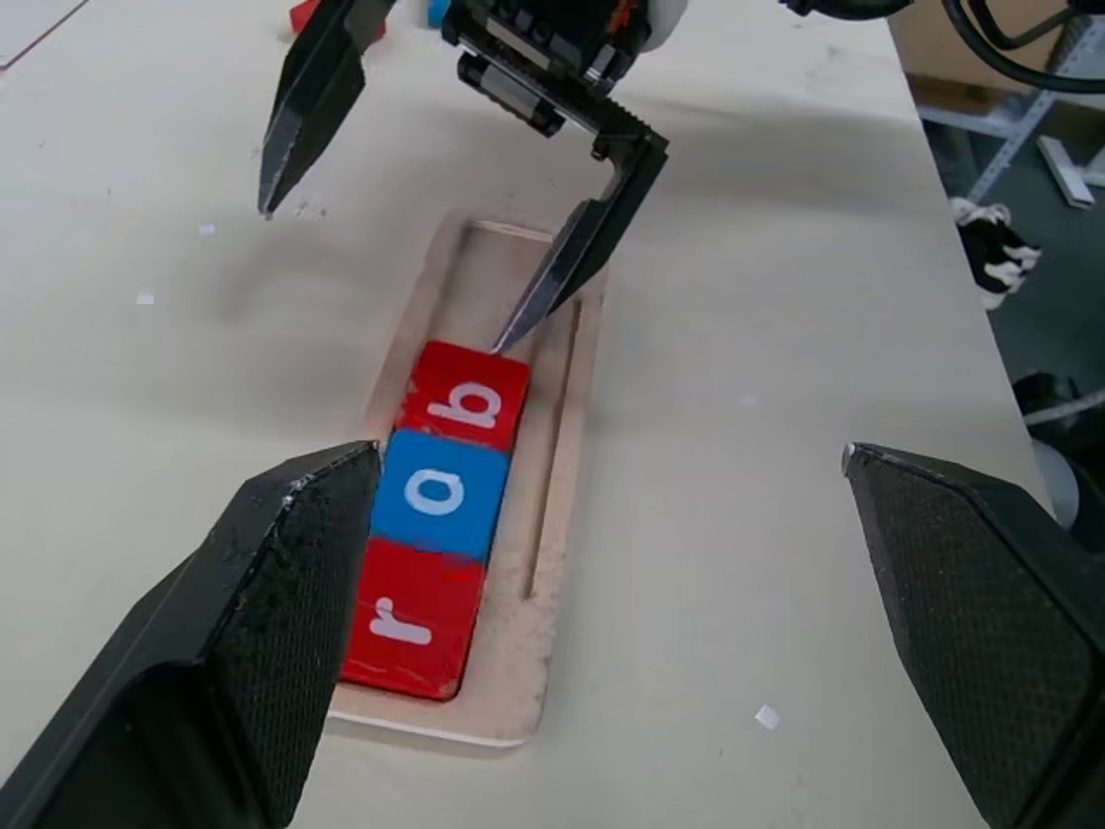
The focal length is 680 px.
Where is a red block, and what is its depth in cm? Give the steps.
Pixel: (416, 596)
Opposite edges: (397, 692), (428, 554)
Apparent size = √((428 - 397)² + (692 - 554)²) = 141 px
True size ≈ 3.1 cm
Distance from the camera = focal length × true size / apparent size = 680 × 3.1 / 141 = 15.0 cm
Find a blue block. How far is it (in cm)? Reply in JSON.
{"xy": [439, 493], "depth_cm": 16.9}
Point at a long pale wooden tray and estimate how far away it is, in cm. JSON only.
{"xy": [480, 263], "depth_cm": 22.8}
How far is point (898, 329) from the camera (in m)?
0.24
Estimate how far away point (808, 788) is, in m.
0.15
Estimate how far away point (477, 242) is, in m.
0.23
